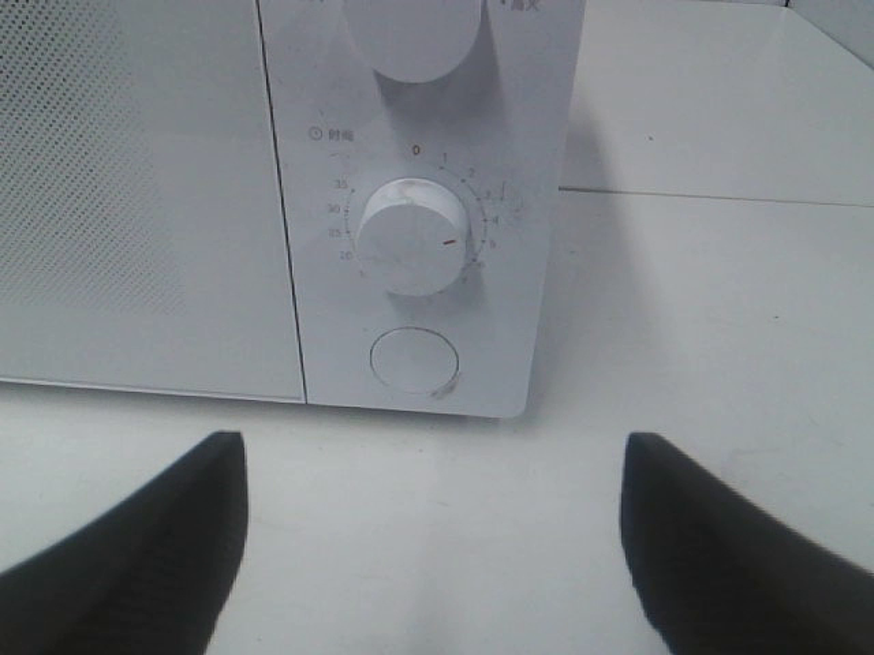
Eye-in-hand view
The distance from the fingertips to the timer knob seen at (413,236) is 113 millimetres.
